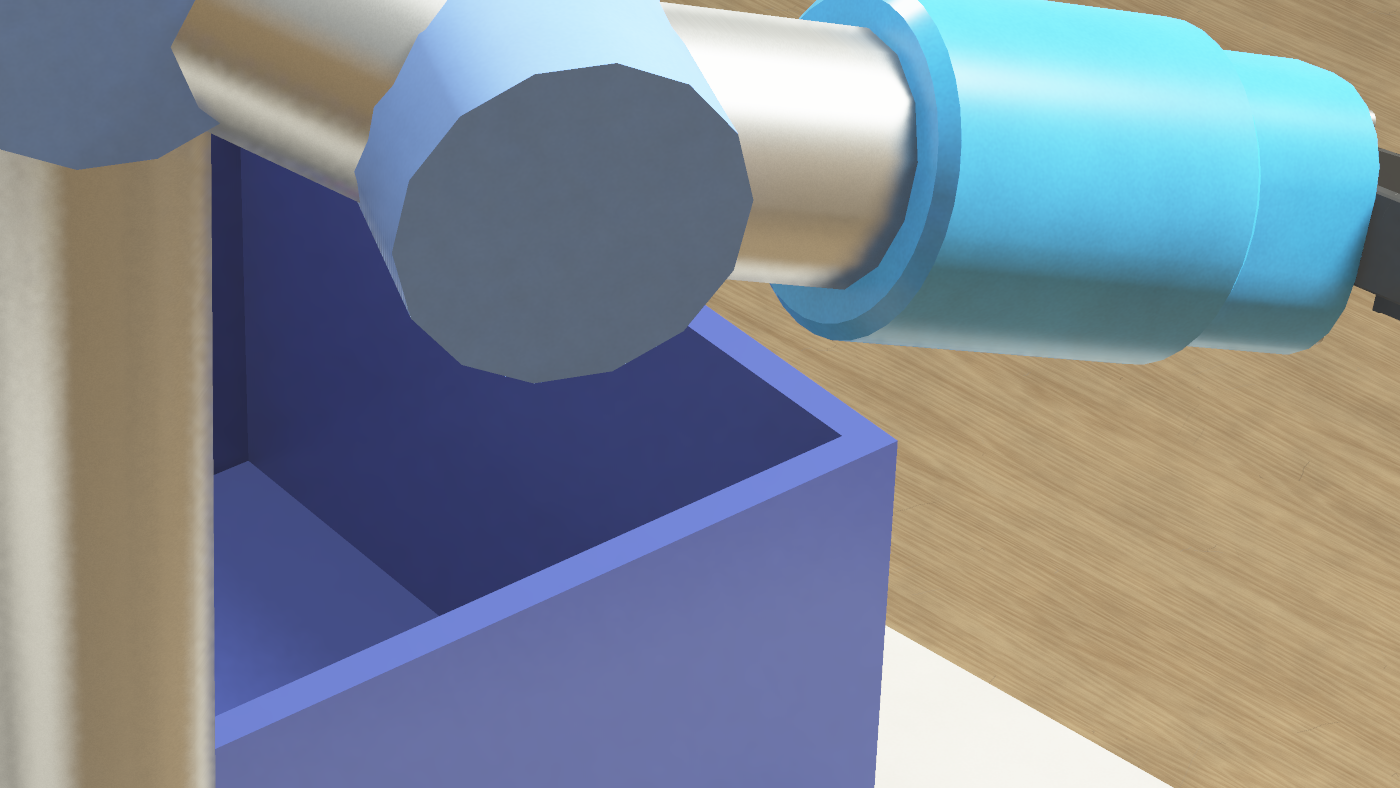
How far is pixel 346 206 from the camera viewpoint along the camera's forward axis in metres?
1.440

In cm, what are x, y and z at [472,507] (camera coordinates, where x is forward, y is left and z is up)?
(144.2, 6.8, -3.4)

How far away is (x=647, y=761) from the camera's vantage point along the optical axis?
4.164 ft

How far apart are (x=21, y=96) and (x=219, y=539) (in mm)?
673

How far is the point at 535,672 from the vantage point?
122.3cm

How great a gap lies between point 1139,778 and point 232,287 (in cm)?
31.9

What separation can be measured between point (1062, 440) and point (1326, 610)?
0.232 meters

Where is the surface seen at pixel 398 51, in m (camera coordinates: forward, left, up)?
(0.845, 0.052, 0.060)

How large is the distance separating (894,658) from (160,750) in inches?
21.86

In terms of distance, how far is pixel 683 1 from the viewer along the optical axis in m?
3.588

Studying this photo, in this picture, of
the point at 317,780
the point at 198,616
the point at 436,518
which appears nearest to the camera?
the point at 198,616

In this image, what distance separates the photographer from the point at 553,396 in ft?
4.540

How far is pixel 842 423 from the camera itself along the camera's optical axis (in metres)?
1.280

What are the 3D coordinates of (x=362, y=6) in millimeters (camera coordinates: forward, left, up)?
(845, 59, 67)

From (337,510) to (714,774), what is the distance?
25.7 centimetres

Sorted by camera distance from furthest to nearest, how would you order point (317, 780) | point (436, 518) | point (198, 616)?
point (436, 518)
point (317, 780)
point (198, 616)

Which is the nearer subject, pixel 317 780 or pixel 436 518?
pixel 317 780

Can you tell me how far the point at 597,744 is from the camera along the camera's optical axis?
125.2cm

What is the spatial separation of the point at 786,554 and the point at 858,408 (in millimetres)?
1894

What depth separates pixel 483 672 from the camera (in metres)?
1.210

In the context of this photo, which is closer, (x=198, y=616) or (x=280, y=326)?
(x=198, y=616)

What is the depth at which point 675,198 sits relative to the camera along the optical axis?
846 mm

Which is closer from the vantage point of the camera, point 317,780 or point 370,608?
point 317,780
